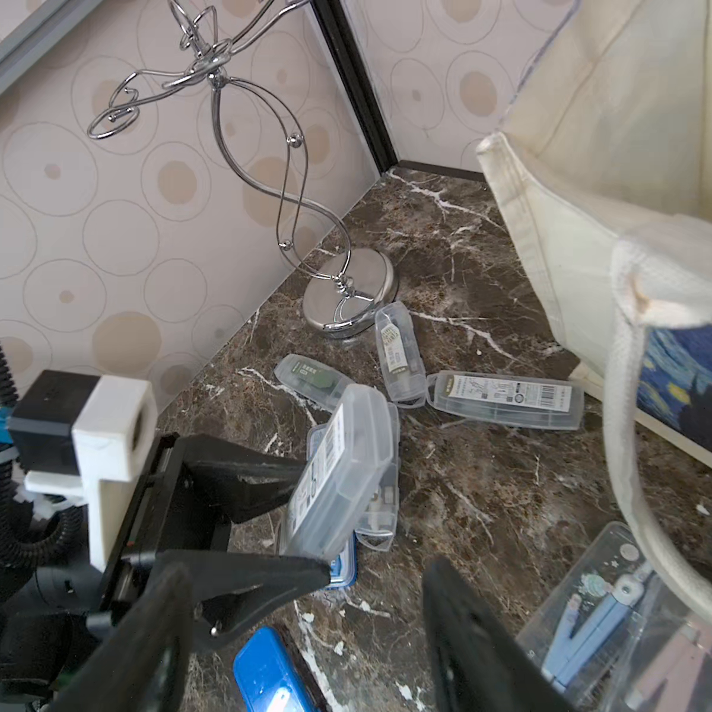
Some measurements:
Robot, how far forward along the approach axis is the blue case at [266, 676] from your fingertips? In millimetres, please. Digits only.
133
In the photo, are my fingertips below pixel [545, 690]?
no
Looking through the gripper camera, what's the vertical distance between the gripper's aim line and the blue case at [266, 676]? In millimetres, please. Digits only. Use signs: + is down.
+307
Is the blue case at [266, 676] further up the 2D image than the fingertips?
no
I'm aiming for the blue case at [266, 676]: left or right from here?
left
